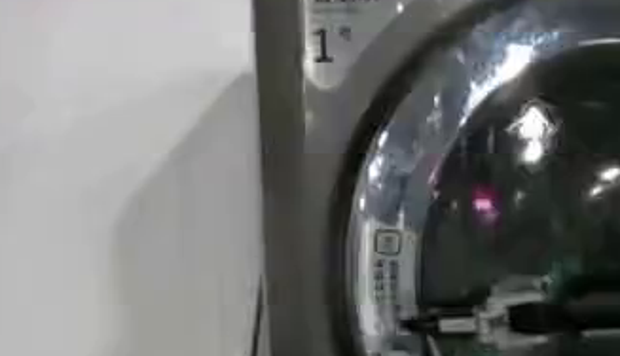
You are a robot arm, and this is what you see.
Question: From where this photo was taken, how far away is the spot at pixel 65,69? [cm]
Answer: 130.9 centimetres.

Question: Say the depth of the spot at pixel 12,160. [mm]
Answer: 1272 millimetres.

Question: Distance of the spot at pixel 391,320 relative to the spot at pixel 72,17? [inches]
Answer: 40.7 inches.

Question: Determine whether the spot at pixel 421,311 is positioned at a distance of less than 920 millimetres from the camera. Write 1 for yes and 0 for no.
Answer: 1

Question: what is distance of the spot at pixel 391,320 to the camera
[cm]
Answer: 58.1 centimetres.

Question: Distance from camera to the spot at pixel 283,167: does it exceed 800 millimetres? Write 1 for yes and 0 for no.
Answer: 0

